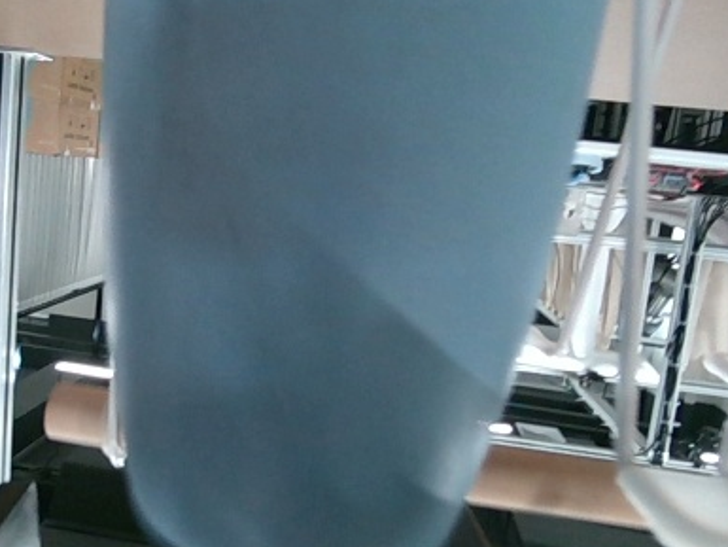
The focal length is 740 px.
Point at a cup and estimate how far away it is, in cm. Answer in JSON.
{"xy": [326, 175], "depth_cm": 11.0}
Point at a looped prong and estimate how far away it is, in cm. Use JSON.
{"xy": [694, 515], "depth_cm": 11.9}
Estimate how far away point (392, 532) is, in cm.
12.3
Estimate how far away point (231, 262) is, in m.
0.114
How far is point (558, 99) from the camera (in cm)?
11.5
